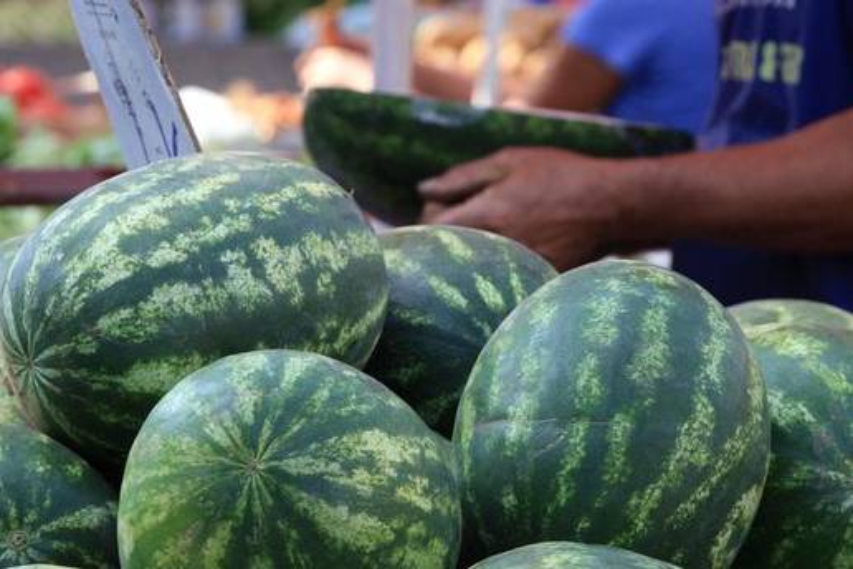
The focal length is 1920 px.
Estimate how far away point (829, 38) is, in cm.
167.3
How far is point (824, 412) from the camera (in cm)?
111.3
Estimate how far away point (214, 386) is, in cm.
101.2
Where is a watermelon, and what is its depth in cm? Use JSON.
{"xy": [445, 143], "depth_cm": 169.8}
